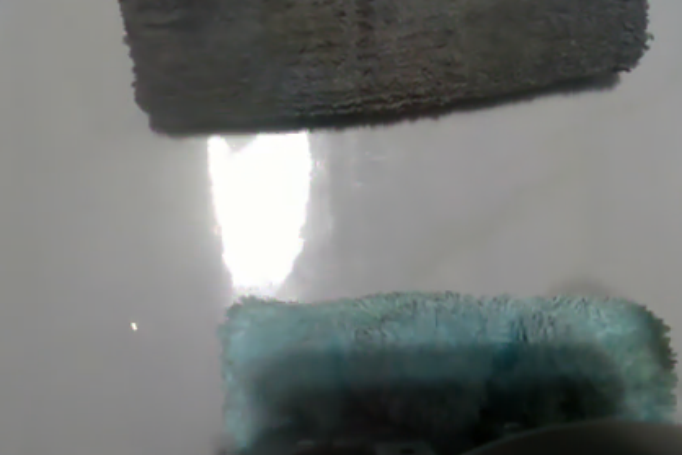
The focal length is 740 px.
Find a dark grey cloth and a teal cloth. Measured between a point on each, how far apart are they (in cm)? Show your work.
Dark grey cloth: pixel (287, 39), depth ≈ 26.4 cm
Teal cloth: pixel (457, 369), depth ≈ 15.6 cm
Gap in the image plane ≈ 10.7 cm
Depth gap = 26.4 - 15.6 = 10.8 cm
Straight-line distance = sqrt(gap in the image plane^2 + depth gap^2) = sqrt(10.7^2 + 10.8^2) = 15.2 cm
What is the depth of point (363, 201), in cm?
29.9
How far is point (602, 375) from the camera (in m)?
0.154
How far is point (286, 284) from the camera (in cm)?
29.7
